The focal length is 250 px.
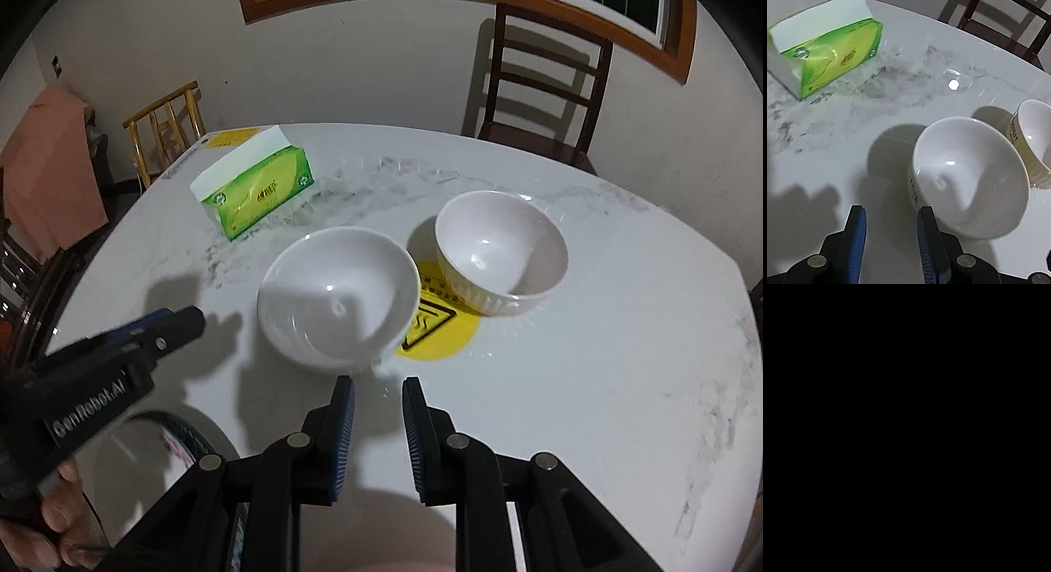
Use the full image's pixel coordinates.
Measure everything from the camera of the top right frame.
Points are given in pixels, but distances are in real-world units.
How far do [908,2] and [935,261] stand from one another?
1.070 metres

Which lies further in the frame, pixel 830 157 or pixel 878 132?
pixel 878 132

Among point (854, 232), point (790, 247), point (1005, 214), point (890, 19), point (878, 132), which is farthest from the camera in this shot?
point (890, 19)

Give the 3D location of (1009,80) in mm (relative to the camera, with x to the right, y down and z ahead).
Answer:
(182, -111, 419)

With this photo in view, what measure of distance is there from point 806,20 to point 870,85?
0.115 meters

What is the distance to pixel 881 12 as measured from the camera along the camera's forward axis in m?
0.423

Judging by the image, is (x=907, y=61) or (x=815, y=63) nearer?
(x=815, y=63)

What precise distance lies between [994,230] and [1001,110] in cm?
21.6

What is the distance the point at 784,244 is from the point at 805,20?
0.734ft

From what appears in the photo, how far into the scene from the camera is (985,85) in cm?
38.5

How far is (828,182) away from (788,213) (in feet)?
0.158

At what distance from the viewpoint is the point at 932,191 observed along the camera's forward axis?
0.252 meters

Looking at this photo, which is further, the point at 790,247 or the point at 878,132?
the point at 878,132

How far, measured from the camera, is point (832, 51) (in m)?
0.251

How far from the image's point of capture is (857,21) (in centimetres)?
27.2

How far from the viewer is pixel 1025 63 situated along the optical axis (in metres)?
0.487

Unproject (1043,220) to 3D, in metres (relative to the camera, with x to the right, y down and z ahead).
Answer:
(0.171, 0.097, 0.274)

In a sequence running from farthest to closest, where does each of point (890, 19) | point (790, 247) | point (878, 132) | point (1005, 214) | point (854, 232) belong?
point (890, 19) → point (878, 132) → point (1005, 214) → point (790, 247) → point (854, 232)

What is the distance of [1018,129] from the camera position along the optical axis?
25.7 cm

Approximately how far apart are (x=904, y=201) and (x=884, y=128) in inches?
3.38

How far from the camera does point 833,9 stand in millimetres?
250

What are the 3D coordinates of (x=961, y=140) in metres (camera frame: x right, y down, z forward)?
(0.052, -0.002, 0.245)

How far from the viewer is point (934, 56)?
0.385 metres
